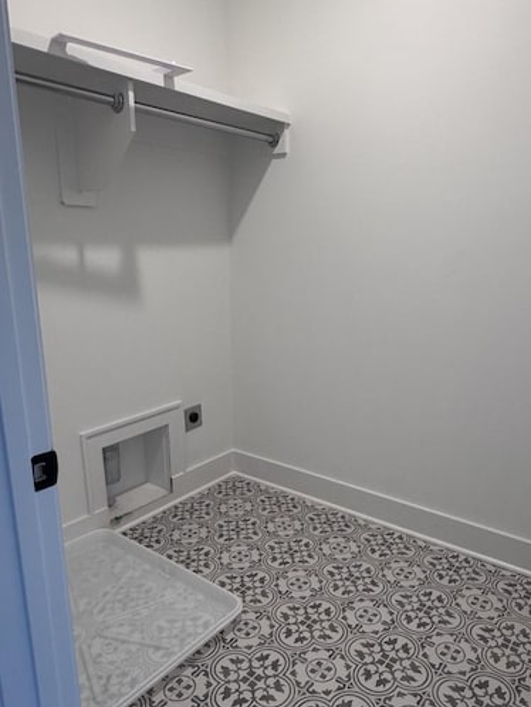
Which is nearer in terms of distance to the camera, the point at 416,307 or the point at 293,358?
the point at 416,307

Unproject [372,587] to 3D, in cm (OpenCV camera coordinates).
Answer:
(38, 83, 188)

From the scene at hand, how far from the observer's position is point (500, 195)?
1.80m

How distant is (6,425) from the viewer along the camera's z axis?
0.75 meters

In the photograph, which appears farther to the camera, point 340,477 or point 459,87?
point 340,477

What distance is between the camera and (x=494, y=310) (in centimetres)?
187

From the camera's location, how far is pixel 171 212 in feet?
7.56

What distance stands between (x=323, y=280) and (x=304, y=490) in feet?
3.21

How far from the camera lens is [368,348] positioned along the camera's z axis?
220 cm

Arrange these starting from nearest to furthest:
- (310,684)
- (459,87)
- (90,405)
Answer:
1. (310,684)
2. (459,87)
3. (90,405)

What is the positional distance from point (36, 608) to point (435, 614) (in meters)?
1.38

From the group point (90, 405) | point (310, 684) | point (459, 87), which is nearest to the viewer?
point (310, 684)

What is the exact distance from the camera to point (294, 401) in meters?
2.49

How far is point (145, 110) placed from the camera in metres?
1.95

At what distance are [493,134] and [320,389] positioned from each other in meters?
1.19

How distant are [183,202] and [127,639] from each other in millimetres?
1653

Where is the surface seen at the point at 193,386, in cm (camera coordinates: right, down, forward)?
(-32, 16, 254)

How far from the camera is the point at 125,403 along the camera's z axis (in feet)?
7.47

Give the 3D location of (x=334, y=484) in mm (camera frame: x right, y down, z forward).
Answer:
(315, 593, 2407)

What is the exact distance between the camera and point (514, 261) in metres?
1.81

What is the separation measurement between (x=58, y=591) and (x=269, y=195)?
1878 millimetres

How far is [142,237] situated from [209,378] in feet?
2.38

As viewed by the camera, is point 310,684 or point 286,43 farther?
point 286,43
